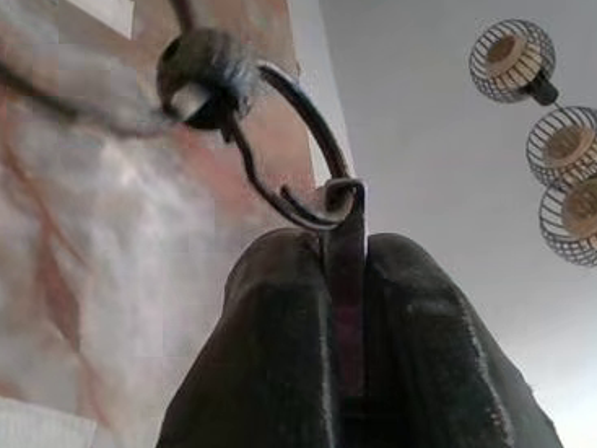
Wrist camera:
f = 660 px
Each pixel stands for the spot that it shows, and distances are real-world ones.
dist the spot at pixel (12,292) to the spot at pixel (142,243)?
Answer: 7.5 centimetres.
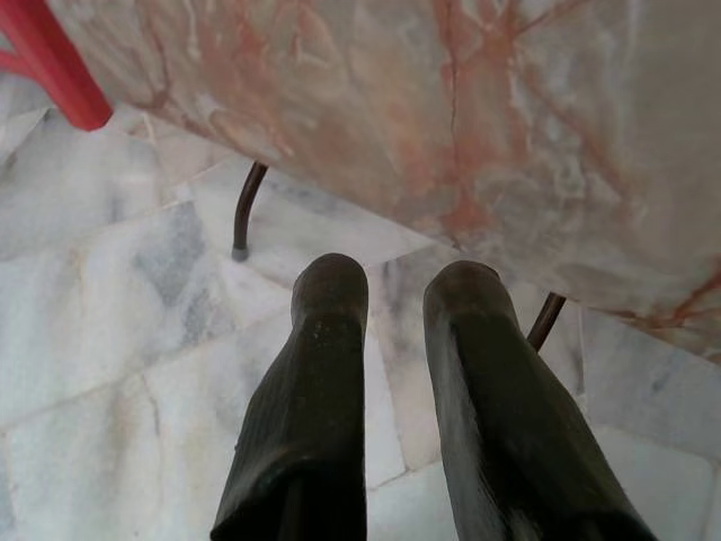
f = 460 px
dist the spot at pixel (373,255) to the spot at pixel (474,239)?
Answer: 30.1 centimetres.
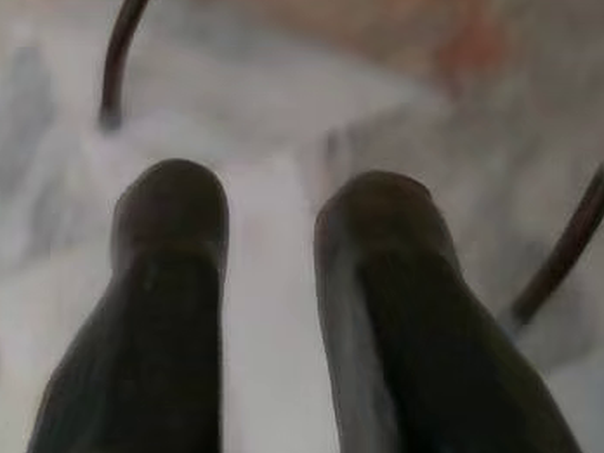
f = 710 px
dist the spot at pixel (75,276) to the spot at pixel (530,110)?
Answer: 45.2 centimetres.
